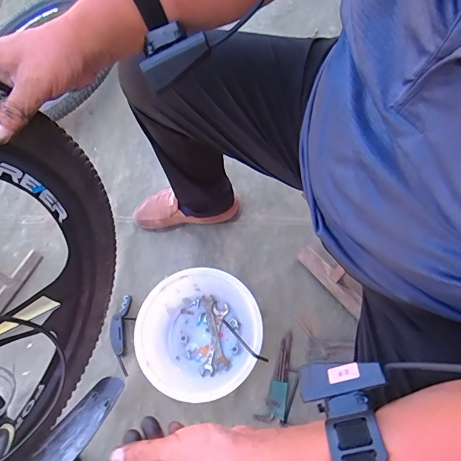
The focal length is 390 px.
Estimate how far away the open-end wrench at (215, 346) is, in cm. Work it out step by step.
Edge pixels: (212, 296), (211, 376)
Physical size across the view: about 17.0 cm
Apparent size = sqrt((212 - 211)^2 + (376 - 296)^2) = 80 px
Depth = focal length * physical size / apparent size = 390 * 17.0 / 80 = 82.9 cm
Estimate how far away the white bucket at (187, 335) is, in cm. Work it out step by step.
Edge pixels: (198, 267), (198, 403)
Physical size across the view: about 27.8 cm
Apparent size = 403 - 267 = 136 px
Depth = focal length * physical size / apparent size = 390 * 27.8 / 136 = 79.7 cm
